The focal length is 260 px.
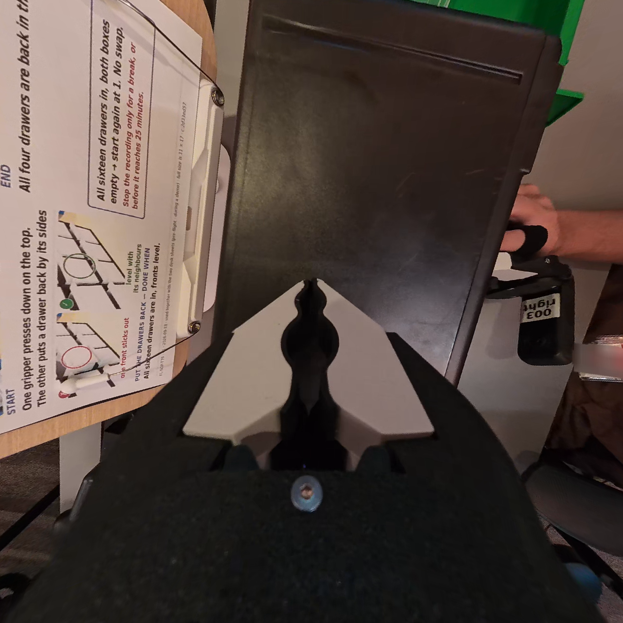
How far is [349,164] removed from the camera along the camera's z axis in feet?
0.461

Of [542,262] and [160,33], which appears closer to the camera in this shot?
[160,33]

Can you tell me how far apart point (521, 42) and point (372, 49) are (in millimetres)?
75

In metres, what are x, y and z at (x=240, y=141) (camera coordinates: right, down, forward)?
(-0.038, -0.090, 0.139)

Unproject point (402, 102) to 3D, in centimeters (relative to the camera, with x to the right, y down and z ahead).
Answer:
(4.7, -10.8, 13.5)

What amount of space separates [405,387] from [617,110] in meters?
0.523

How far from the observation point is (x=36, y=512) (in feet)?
2.443

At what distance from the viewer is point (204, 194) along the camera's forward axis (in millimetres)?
225

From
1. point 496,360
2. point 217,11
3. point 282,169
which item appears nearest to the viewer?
point 282,169

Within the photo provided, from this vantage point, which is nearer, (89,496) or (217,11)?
(89,496)

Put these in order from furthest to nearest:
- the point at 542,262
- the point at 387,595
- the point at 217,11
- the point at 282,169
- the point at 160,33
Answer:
the point at 217,11
the point at 542,262
the point at 160,33
the point at 282,169
the point at 387,595

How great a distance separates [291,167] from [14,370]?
0.667 ft

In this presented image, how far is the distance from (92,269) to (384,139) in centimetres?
20.2

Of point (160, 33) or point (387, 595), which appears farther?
point (160, 33)

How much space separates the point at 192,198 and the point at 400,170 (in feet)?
0.563

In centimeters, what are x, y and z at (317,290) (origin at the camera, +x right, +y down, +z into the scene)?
(0.3, -1.0, 12.4)

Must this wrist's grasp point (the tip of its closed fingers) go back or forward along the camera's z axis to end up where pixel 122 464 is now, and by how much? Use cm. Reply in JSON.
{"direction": "back", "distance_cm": 9.5}

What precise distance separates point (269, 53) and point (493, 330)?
415 millimetres

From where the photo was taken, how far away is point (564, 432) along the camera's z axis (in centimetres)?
44.3

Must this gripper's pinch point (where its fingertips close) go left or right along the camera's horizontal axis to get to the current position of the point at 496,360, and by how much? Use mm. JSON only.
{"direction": "right", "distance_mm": 279}

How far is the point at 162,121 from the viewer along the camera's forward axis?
190 mm

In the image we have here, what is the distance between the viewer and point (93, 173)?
0.544 ft

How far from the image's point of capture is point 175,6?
0.602 ft

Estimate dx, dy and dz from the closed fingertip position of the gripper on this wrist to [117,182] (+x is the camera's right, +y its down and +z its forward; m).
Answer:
(-0.131, -0.073, 0.025)

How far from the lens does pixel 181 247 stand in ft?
0.733

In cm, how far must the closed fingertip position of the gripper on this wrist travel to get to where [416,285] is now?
6.1

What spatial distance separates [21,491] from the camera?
1.163 meters
